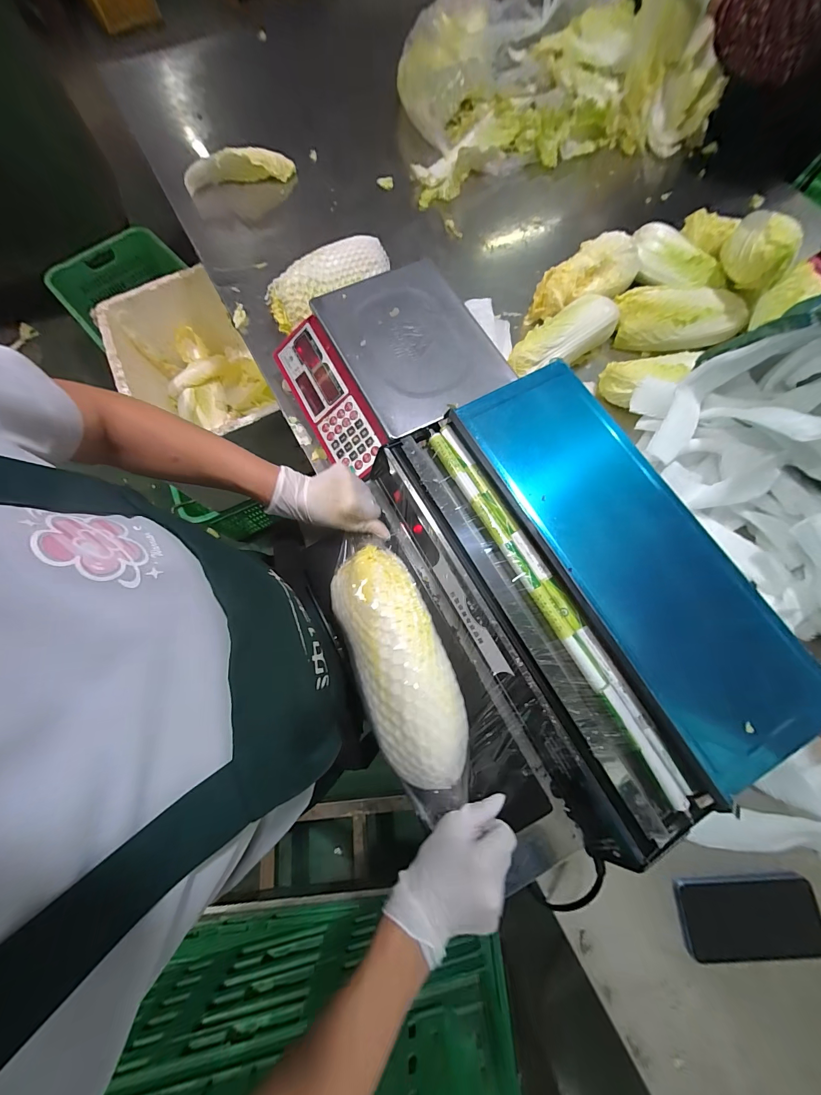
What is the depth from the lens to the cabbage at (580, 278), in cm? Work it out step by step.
Edges: (530, 303), (638, 266)
Real size across the view ≈ 22.0 cm
Size in pixels = √((638 - 530)² + (303 - 266)²) = 114 px
Focal length ≈ 350 px
Distance = focal length · real size / size in pixels = 350 · 22.0 / 114 = 67.5 cm
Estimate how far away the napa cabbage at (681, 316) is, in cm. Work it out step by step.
Edges: (617, 321), (747, 323)
Real size across the view ≈ 24.1 cm
Size in pixels = √((747 - 617)² + (323 - 321)²) = 130 px
Distance = focal length · real size / size in pixels = 350 · 24.1 / 130 = 64.9 cm
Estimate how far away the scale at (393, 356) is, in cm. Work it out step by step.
Edges: (302, 413), (464, 305)
Real size across the view ≈ 32.0 cm
Size in pixels = √((464 - 302)² + (413 - 305)²) = 195 px
Distance = focal length · real size / size in pixels = 350 · 32.0 / 195 = 57.4 cm
